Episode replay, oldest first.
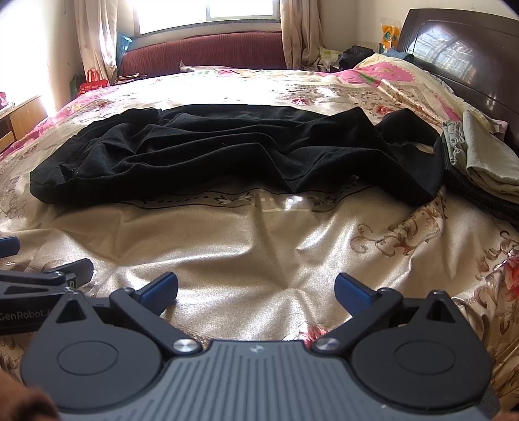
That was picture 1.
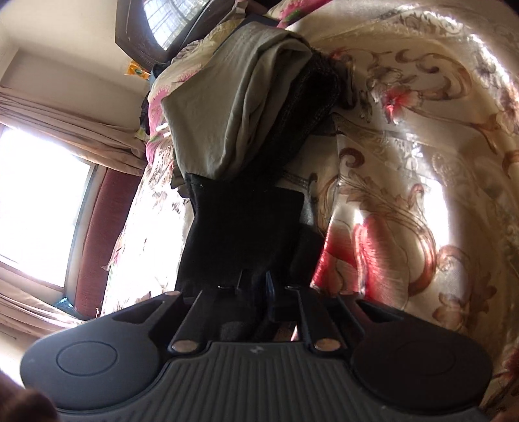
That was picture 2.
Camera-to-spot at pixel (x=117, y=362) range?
0.045m
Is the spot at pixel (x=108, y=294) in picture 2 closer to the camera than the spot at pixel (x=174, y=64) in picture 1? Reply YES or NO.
YES
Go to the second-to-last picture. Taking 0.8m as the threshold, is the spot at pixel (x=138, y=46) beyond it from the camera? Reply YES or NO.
YES
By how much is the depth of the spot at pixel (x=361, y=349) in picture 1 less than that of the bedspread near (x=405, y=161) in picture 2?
0.046m
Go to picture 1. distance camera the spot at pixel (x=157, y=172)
0.225m
